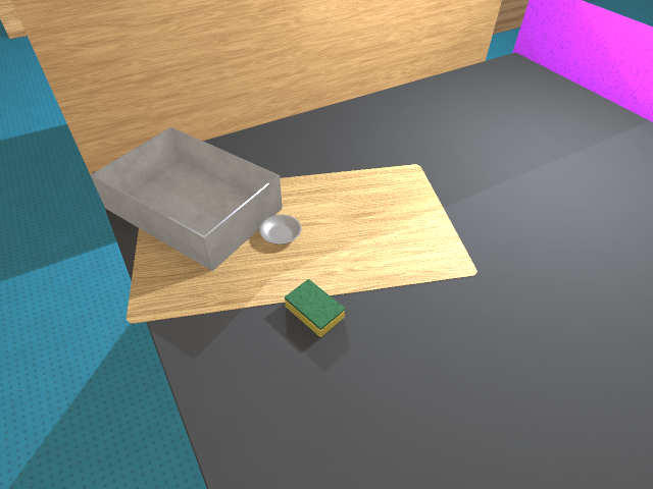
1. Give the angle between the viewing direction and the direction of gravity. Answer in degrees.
about 44°
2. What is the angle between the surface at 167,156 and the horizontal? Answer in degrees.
about 90°
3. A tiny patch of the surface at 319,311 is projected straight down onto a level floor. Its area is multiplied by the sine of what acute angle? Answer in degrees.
about 90°
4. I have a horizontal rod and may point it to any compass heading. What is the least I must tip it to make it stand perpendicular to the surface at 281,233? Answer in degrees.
about 90°
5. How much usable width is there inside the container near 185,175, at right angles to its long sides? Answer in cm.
about 20 centimeters
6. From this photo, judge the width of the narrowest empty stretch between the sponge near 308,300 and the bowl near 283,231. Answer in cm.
about 10 centimeters
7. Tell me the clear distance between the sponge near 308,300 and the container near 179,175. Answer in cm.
about 15 centimeters
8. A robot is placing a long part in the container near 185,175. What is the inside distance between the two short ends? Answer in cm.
about 29 centimeters
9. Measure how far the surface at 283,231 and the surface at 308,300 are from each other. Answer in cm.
about 19 centimeters
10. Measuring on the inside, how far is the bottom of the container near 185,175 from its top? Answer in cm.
about 8 centimeters
